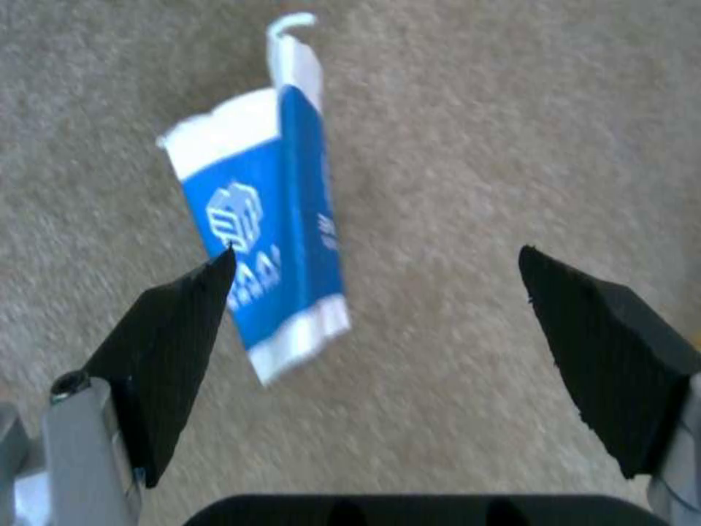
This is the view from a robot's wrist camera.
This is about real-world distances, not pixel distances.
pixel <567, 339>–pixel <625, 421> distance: 0.9 inches
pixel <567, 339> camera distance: 4.0 inches
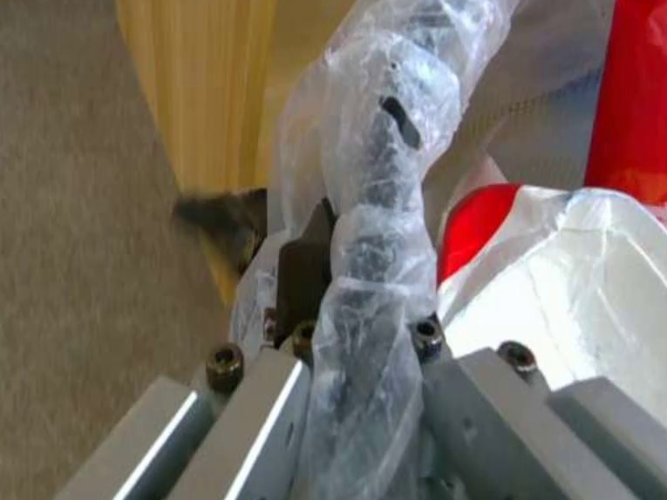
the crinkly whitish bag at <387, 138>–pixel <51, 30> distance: 25.7 inches
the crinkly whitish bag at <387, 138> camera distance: 4.4 inches
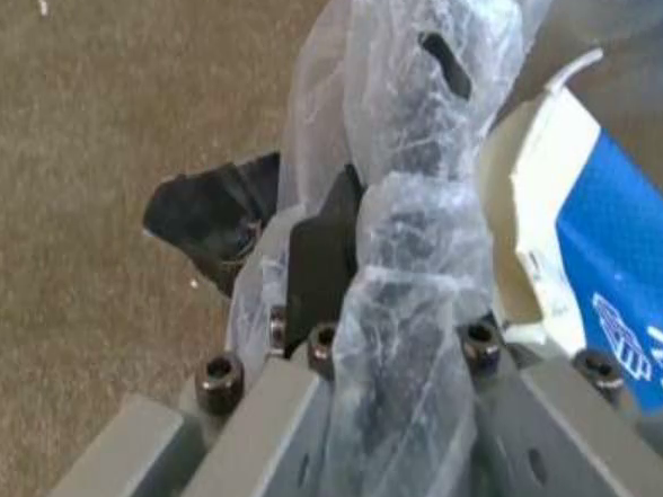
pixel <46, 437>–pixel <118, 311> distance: 2.9 inches
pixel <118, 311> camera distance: 14.7 inches
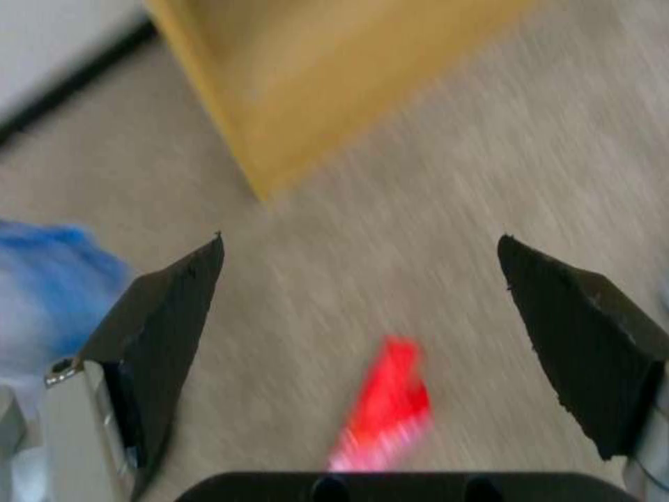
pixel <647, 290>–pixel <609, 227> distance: 2.4 inches
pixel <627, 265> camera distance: 14.3 inches
